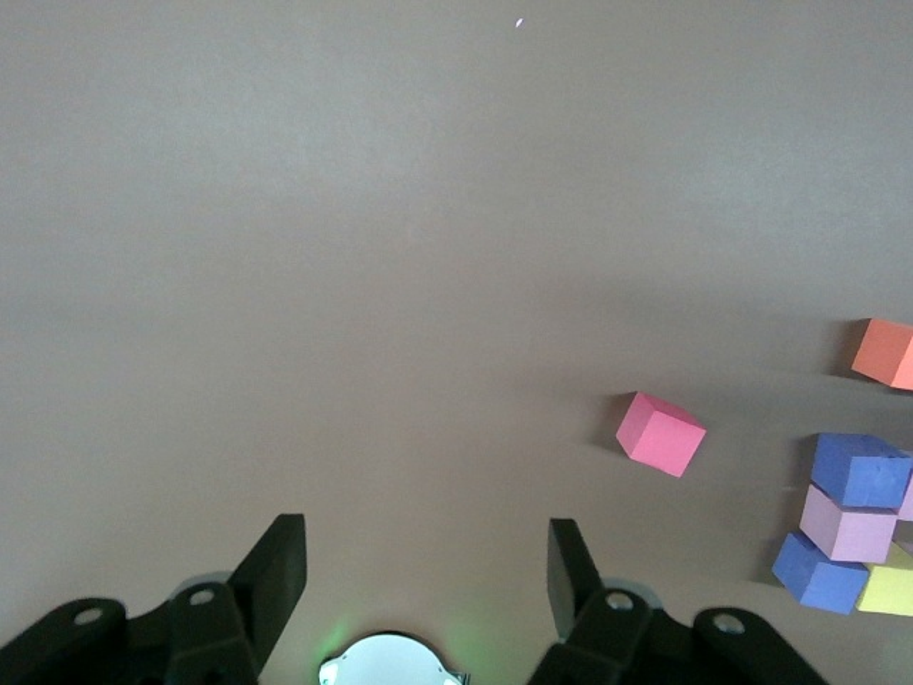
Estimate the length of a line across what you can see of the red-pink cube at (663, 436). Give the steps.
Real size ≈ 7.8 cm
Edge pixels: (625, 417), (694, 452)
Apparent size = √((694 − 625)² + (452 − 417)²) = 77 px
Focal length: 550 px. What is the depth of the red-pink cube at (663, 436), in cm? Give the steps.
Distance from the camera = focal length × real size / apparent size = 550 × 7.8 / 77 = 55.7 cm
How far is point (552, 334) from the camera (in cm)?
61.0
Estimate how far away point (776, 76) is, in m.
0.537
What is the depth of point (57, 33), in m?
0.543
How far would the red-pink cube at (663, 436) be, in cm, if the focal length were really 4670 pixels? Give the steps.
Distance from the camera = focal length × real size / apparent size = 4670 × 7.8 / 77 = 473.1 cm
